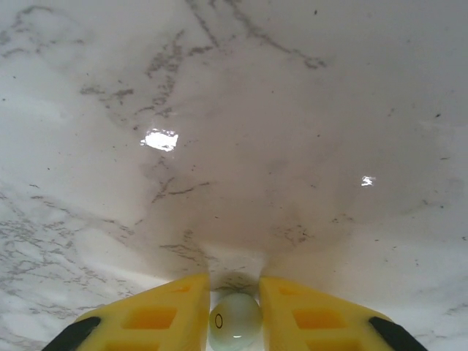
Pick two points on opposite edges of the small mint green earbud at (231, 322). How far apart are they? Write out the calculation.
Actual size ≈ 1.6 cm
Edges: (209, 322), (262, 322)
Size in the image = 262 - 209 = 53 px
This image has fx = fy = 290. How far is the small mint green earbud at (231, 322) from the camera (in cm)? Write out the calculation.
Depth = focal length · actual size / size in the image = 290 · 1.6 / 53 = 8.8 cm
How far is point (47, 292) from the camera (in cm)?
11.0
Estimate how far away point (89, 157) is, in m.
0.07
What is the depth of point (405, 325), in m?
0.09
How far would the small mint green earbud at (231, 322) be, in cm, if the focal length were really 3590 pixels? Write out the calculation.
Depth = focal length · actual size / size in the image = 3590 · 1.6 / 53 = 108.4 cm
